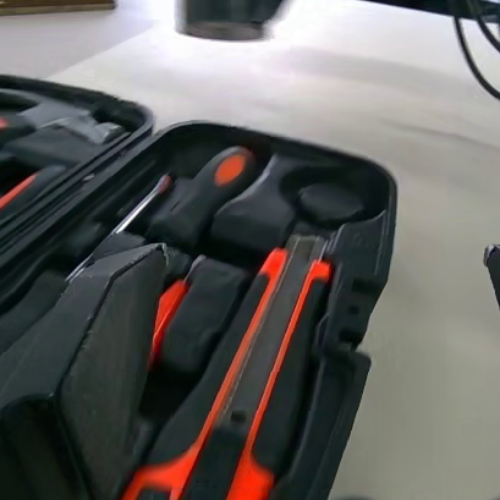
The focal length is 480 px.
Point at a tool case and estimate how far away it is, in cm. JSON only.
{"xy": [131, 345], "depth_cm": 8.0}
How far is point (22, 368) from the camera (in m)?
0.060
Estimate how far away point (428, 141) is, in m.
0.365
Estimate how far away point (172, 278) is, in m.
0.199
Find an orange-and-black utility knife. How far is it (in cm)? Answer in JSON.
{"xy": [218, 455], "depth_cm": 14.3}
